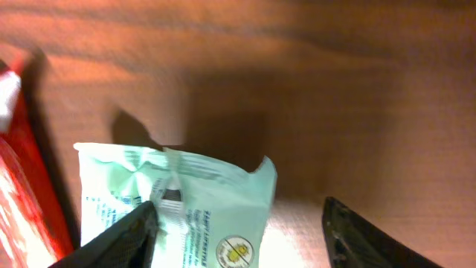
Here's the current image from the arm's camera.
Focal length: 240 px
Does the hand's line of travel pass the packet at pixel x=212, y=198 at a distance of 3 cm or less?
yes
